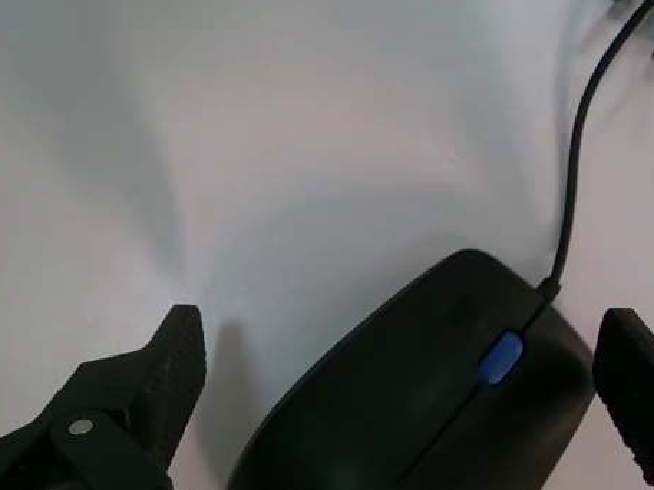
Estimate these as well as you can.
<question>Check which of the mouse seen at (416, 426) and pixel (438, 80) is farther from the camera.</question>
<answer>Pixel (438, 80).</answer>
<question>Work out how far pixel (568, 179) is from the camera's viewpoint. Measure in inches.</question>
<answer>6.8 in.</answer>
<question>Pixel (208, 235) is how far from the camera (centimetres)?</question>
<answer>17.1 cm.</answer>
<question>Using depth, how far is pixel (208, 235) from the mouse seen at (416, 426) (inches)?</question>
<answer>3.0 in.</answer>
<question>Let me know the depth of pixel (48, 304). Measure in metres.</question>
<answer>0.167 m.</answer>
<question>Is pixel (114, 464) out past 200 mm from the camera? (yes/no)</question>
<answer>No.</answer>
